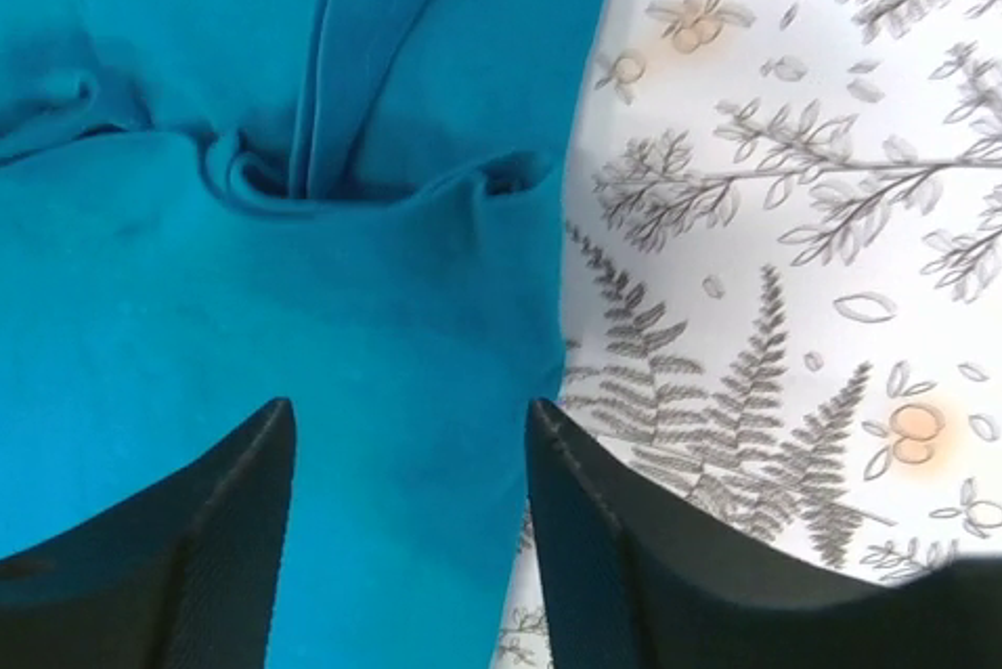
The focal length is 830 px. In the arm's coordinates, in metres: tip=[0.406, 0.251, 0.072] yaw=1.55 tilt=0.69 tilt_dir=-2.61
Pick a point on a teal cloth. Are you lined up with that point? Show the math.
Teal cloth: pixel (231, 68)
Spot straight below the gripper: (496, 331)
Gap right in the picture: about -0.065 m
Gap up in the picture: about 0.059 m
Picture right, in the arm's axes = (cos(yaw), sin(yaw)) = (cos(1.55), sin(1.55)) = (0.021, 1.000)
Picture up, in the arm's axes = (-sin(yaw), cos(yaw)) = (-1.000, 0.021)
Move = gap right * picture right + gap up * picture up = -0.065 * (0.021, 1.000) + 0.059 * (-1.000, 0.021) = (-0.060, -0.064) m
Goal = tip + move = (0.406, 0.251) + (-0.060, -0.064) = (0.346, 0.187) m
Length of the move = sqrt((-0.060)^2 + (-0.064)^2) = 0.088 m
Lined up (within 0.02 m)? 0.088 >= 0.02, so no
